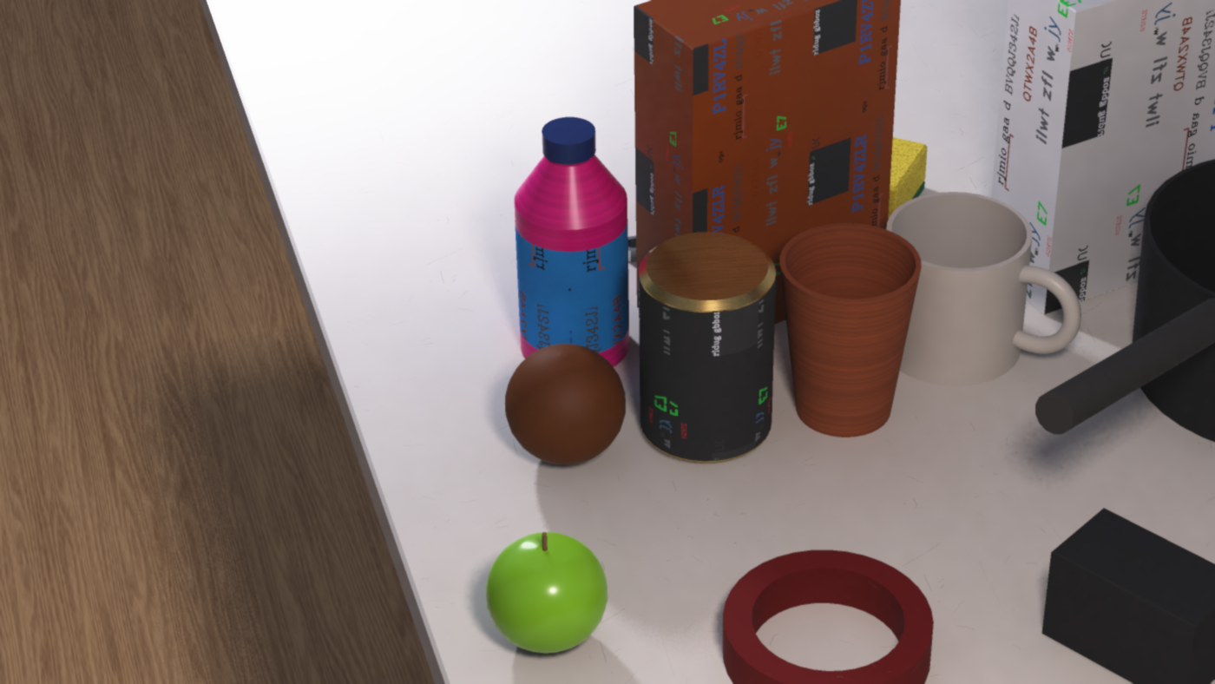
What depth would a depth sensor at the camera report for the box at [762, 118], in m? Format: JSON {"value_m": 1.40}
Compute the depth of the cup at [847, 332] in camera coordinates. Give it in m. Format: JSON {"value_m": 1.35}
How far away does the point at [41, 151] sit from the point where this was shot, in m? Format: JSON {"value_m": 3.10}
